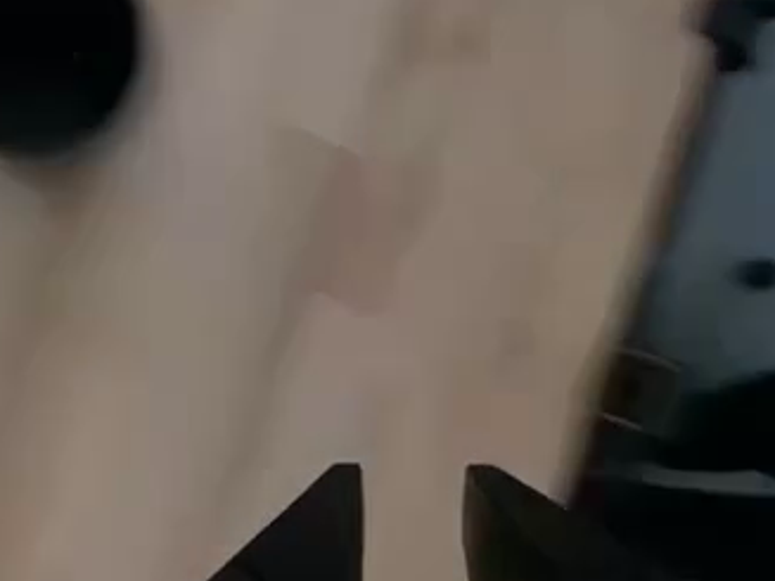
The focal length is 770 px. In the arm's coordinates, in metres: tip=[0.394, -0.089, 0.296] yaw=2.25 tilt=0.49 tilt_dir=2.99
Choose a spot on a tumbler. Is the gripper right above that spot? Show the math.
Tumbler: at (27, 46)
Going straight down, the gripper lands at: (151, 396)
Offset right in the picture: about -0.055 m
Offset up in the picture: about 0.123 m
Picture right, in the arm's axes = (cos(yaw), sin(yaw)) = (cos(2.25), sin(2.25)) = (-0.628, 0.778)
Picture up, in the arm's axes = (-sin(yaw), cos(yaw)) = (-0.778, -0.628)
Move = offset right * picture right + offset up * picture up = -0.055 * (-0.628, 0.778) + 0.123 * (-0.778, -0.628) = (-0.061, -0.120) m
Target = tip + move = (0.394, -0.089) + (-0.061, -0.120) = (0.333, -0.209) m
Distance to move = sqrt((-0.061)^2 + (-0.120)^2) = 0.135 m
Lined up (within 0.02 m)? 0.135 >= 0.02, so no
